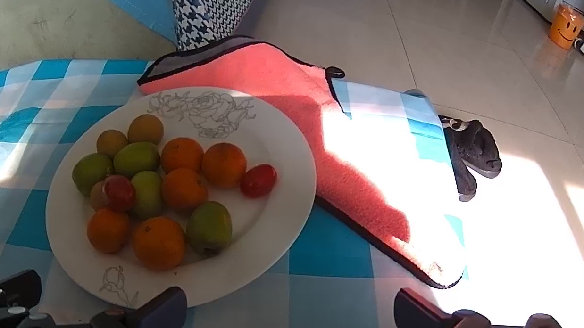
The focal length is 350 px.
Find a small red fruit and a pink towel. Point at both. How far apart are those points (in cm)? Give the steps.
Small red fruit: at (259, 180), depth ≈ 23.3 cm
Pink towel: at (361, 187), depth ≈ 23.6 cm
Offset across the image ≈ 6.9 cm
Depth offset = 23.6 − 23.3 = 0.3 cm
Straight-line distance = √(offset across the image² + depth offset²) = √(6.9² + 0.3²) = 6.9 cm
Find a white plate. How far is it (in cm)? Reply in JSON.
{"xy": [267, 225], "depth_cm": 22.4}
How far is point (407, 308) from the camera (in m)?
0.114
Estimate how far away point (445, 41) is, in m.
1.162
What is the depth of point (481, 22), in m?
1.386
